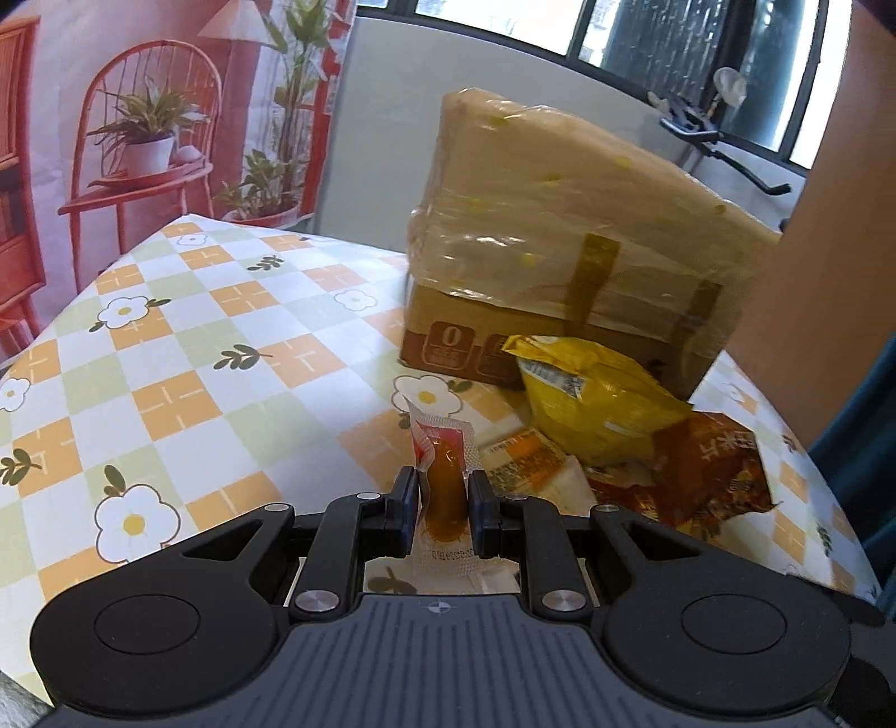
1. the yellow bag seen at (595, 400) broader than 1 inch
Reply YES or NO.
YES
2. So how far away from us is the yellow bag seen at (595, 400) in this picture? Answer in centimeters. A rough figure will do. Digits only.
24
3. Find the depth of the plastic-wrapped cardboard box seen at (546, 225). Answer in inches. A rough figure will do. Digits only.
10
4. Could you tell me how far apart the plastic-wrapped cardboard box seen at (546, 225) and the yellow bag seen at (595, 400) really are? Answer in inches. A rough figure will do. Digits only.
5
